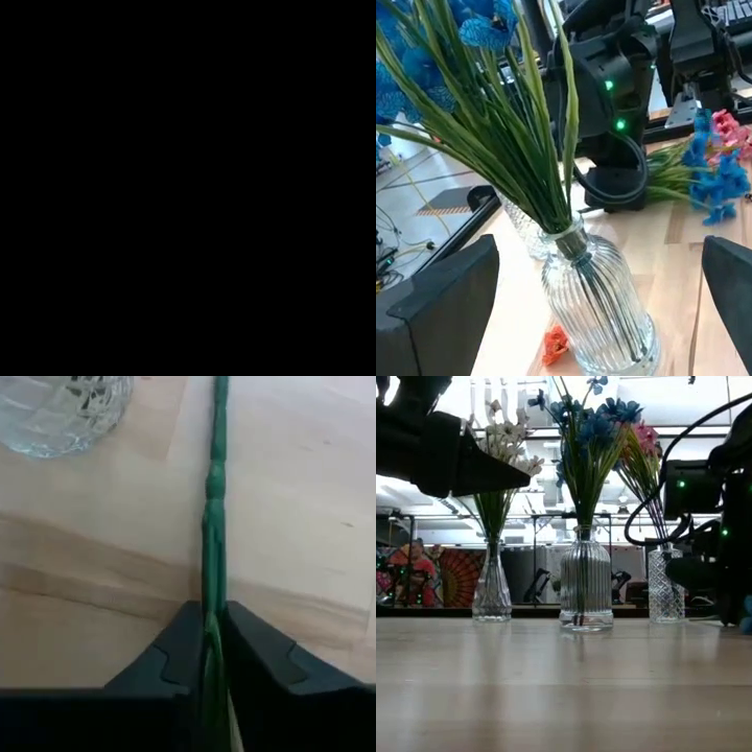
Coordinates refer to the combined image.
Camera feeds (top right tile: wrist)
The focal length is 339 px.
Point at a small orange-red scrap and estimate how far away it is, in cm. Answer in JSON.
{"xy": [555, 341], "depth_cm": 28.5}
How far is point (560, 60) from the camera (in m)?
0.28
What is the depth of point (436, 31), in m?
0.16
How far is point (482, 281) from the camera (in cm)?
8.9
